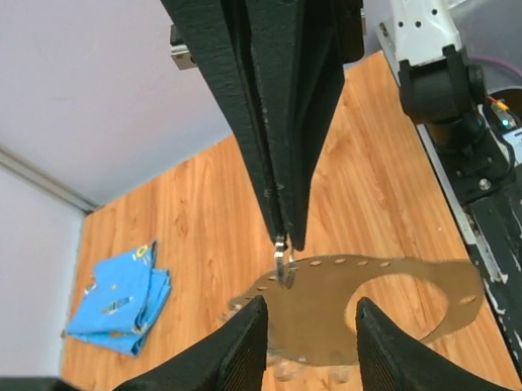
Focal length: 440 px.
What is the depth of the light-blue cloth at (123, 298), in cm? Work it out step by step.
Physical size: about 18.7 cm
Edges: (102, 345), (148, 244)
Size in pixels = sqrt((148 - 102)^2 + (345 - 244)^2) = 111 px
Distance = focal length * physical size / size in pixels = 440 * 18.7 / 111 = 74.1 cm
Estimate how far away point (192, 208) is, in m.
0.785
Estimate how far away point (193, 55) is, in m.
0.128
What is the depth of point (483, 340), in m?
0.453
